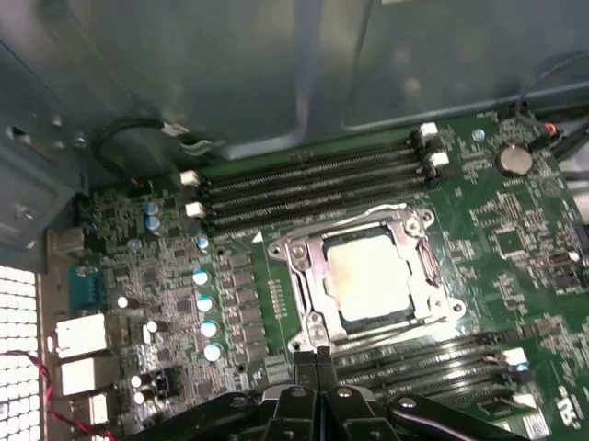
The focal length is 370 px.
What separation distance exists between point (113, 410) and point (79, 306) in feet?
0.19

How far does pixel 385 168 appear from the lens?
23.0 cm

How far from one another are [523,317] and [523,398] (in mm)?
48

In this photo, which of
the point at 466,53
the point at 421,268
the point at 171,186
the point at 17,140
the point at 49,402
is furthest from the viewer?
the point at 171,186

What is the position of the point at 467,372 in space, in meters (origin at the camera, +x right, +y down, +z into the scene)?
(0.094, 0.080, 0.195)

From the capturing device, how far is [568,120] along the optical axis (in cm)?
26.0

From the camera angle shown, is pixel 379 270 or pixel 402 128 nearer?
pixel 379 270

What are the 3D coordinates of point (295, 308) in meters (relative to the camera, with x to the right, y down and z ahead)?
(0.002, 0.048, 0.207)

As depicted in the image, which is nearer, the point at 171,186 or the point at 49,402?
the point at 49,402

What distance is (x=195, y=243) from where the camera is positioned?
217mm

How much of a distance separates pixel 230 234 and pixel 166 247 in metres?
0.04

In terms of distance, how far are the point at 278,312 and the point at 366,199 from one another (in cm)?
8.6

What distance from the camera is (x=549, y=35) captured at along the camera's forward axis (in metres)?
0.18

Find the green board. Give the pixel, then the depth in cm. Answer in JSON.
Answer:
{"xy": [514, 229], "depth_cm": 22.2}

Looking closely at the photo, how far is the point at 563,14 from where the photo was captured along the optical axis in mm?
172

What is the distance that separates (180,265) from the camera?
8.42 inches

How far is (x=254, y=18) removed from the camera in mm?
138

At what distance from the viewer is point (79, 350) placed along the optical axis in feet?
0.57

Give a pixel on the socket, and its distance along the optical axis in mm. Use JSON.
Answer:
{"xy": [317, 318], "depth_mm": 202}
